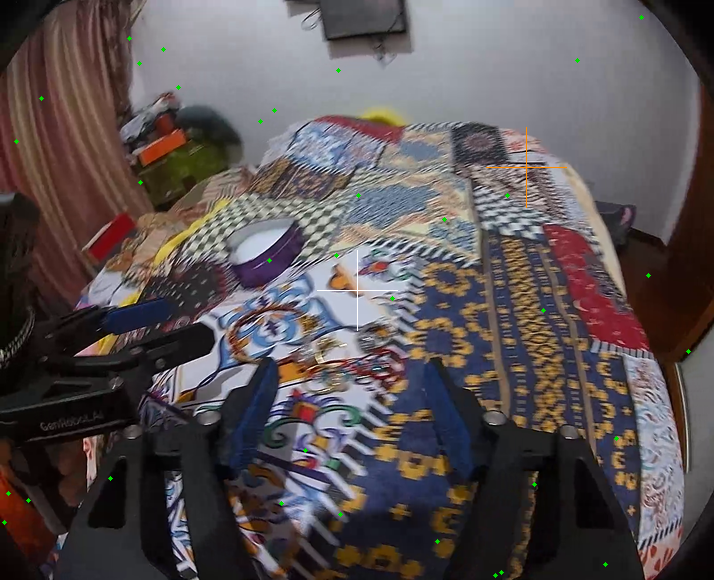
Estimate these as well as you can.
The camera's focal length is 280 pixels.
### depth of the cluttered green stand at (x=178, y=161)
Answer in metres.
1.196m

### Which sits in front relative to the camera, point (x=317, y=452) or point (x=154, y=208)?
point (x=317, y=452)

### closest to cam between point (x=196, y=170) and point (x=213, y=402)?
point (x=213, y=402)

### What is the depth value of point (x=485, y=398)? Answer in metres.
0.119m

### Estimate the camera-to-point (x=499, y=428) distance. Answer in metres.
0.066m

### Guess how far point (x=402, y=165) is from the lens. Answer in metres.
0.557m

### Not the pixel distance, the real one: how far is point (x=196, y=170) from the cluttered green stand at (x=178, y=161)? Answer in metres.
0.148m

